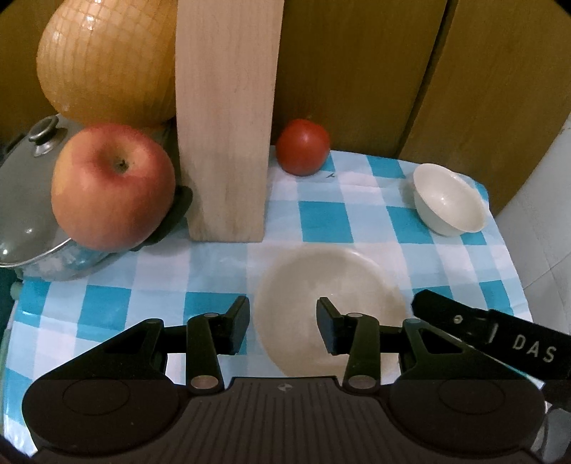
**Question:** Can you see the blue-and-white checked tablecloth? True or false?
**Answer:** True.

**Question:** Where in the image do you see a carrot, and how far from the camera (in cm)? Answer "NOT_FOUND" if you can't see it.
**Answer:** NOT_FOUND

**Question:** Please report the distance between the lens and the apple at (112,186). In cm, please. Answer "NOT_FOUND" if you can't see it.
**Answer:** Roughly 11.0 centimetres from the viewpoint.

**Question:** How much distance separates the camera from point (195,104)? In cm, please.
**Answer:** 16.1 centimetres, roughly.

**Question:** Compute the depth of the tomato in camera coordinates. In cm, please. Answer "NOT_FOUND" if you can't see it.
**Answer:** I'd estimate 28.5 centimetres.

